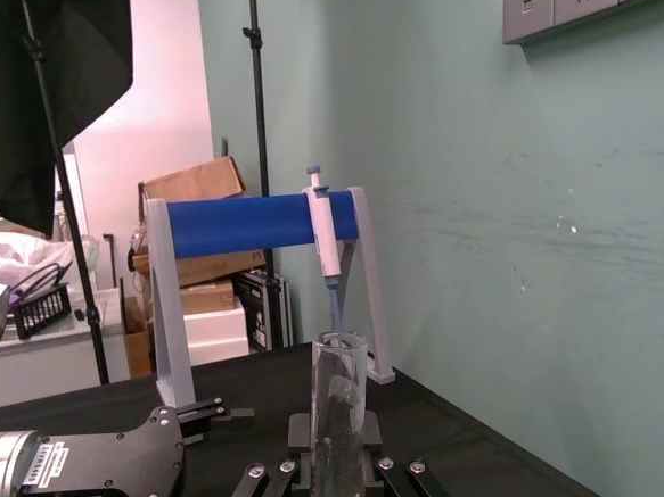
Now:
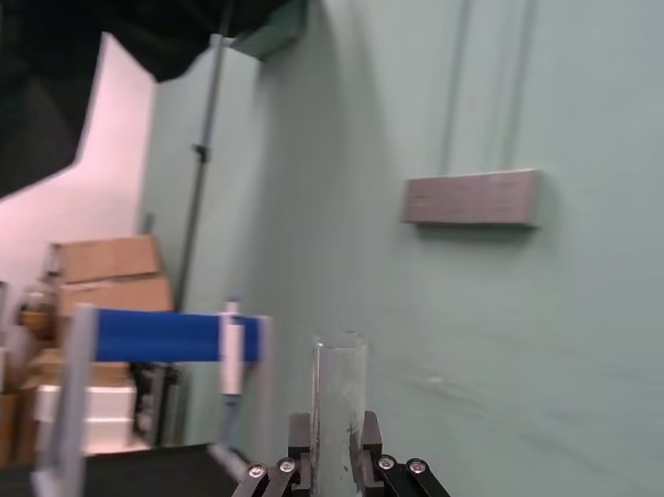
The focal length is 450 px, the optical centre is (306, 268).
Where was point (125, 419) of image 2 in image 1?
[241, 338]
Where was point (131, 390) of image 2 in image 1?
[241, 311]
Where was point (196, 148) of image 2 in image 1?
[246, 32]
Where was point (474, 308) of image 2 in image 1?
[617, 129]
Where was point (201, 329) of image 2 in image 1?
[285, 211]
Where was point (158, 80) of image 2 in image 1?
out of view
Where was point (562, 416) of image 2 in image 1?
out of view
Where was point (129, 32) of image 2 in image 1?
out of view
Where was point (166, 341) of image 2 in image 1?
[249, 228]
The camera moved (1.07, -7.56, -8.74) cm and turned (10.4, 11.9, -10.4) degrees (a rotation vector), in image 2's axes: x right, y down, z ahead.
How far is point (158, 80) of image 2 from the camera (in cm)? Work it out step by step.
Same point in image 1: out of view, so can't triangulate
Estimated depth ≈ 118.4 cm
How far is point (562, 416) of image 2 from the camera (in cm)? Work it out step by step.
Same point in image 1: out of view, so can't triangulate
Estimated depth ≈ 65.7 cm
